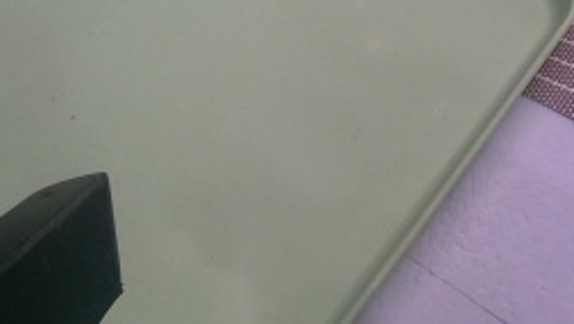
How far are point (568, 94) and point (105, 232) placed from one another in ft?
0.634

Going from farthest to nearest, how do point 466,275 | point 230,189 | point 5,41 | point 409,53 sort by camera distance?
point 5,41 → point 409,53 → point 230,189 → point 466,275

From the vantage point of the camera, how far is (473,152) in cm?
18.7

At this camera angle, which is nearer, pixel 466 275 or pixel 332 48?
pixel 466 275

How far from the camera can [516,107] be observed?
203mm

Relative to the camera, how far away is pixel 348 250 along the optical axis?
0.594 ft

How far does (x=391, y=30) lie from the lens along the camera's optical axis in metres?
0.230

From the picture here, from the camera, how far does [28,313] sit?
0.218ft

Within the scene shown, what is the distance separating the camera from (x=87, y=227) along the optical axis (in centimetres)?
8.2

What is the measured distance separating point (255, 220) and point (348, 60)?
87mm

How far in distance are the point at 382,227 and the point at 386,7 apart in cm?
11.4

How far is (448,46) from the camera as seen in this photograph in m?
0.221

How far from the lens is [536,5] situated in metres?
0.224

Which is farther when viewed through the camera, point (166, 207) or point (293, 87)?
point (293, 87)

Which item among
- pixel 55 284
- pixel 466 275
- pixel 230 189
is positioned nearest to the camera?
pixel 55 284

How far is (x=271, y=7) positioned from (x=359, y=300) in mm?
154

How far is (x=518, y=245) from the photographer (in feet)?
0.573

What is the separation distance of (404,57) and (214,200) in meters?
0.106

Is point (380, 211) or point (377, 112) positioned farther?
point (377, 112)

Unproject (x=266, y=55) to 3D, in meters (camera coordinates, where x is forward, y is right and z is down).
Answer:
(0.235, -0.009, -0.051)

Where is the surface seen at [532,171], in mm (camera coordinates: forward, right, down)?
(188, 96, 4)

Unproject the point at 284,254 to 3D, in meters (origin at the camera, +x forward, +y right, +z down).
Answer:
(0.184, -0.001, 0.035)

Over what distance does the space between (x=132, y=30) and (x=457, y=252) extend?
191 mm
